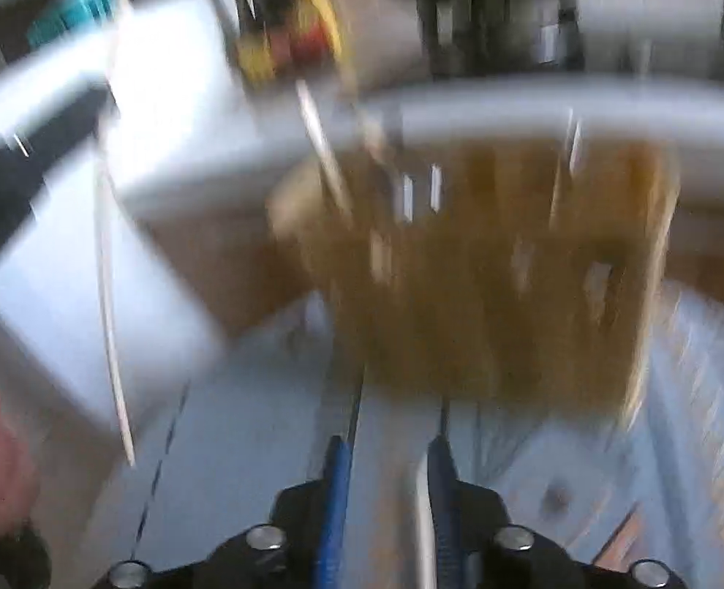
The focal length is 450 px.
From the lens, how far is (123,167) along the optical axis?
587mm

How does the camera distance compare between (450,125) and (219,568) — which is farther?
(450,125)

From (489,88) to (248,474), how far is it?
39.8 centimetres

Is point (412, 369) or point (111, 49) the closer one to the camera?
point (412, 369)

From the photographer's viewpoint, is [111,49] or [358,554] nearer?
[358,554]

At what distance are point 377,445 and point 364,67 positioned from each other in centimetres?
55.2

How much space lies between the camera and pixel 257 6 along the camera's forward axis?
2.204 ft

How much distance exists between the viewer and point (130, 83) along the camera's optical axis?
1.889 feet

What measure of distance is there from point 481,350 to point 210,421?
0.770 feet

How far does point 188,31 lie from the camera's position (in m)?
0.653

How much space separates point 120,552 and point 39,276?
1.253 ft

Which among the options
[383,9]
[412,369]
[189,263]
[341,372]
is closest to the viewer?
[412,369]

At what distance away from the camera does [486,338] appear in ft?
0.776

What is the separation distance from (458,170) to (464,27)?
0.409 m

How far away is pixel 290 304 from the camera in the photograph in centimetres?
63.0

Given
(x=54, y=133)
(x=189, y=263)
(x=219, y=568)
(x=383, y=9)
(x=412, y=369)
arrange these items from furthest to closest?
(x=383, y=9)
(x=189, y=263)
(x=412, y=369)
(x=54, y=133)
(x=219, y=568)

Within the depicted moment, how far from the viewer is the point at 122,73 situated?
1.832 ft

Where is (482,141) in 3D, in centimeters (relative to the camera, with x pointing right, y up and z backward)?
(6.3, 8.3, -22.6)

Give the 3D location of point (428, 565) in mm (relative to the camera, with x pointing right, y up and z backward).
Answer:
(35, -148, -213)

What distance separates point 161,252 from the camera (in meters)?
0.662

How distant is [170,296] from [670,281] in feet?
2.229

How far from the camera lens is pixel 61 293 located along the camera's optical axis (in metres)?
0.513

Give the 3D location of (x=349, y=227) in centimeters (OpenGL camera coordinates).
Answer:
(-0.6, 3.2, -21.2)
